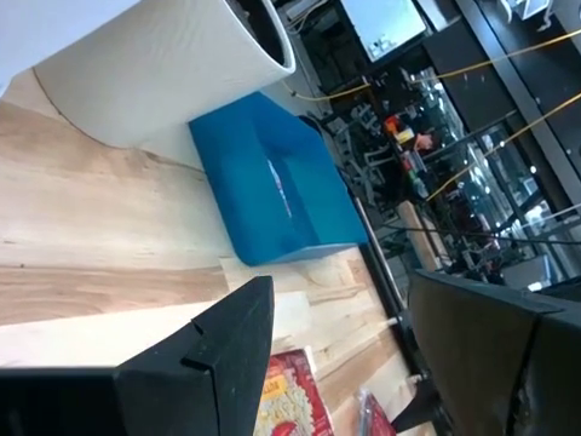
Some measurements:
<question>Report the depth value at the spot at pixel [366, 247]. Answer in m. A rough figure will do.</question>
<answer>0.72 metres.</answer>
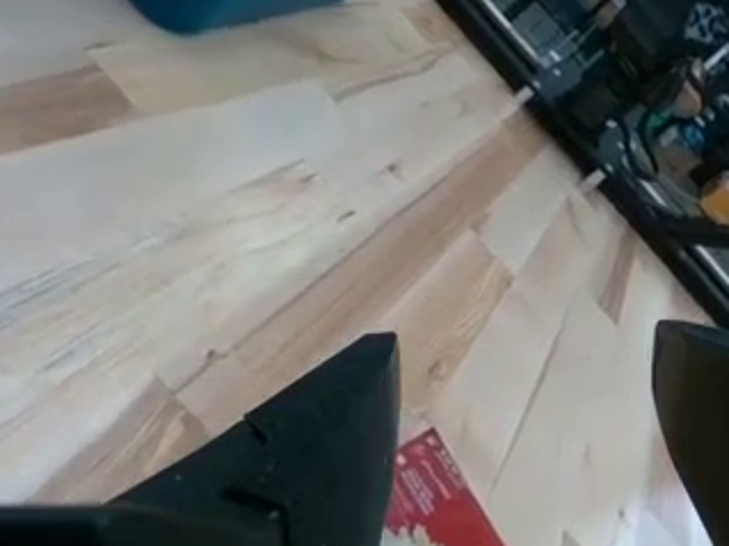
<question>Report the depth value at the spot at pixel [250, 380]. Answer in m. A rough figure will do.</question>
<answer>0.27 metres.</answer>
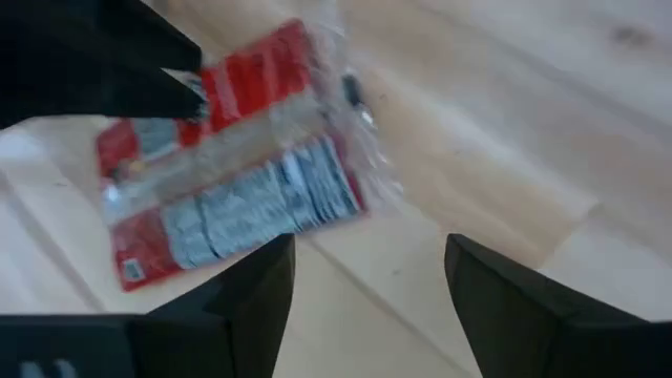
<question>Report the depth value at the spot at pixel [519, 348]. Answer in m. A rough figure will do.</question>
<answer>0.07 metres.</answer>
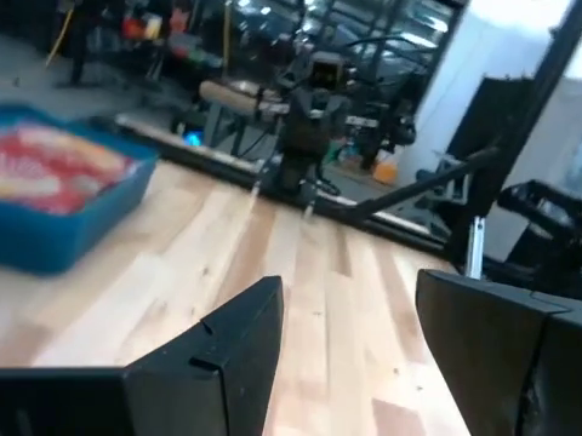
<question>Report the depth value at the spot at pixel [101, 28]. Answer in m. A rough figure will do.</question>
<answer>2.57 metres.</answer>
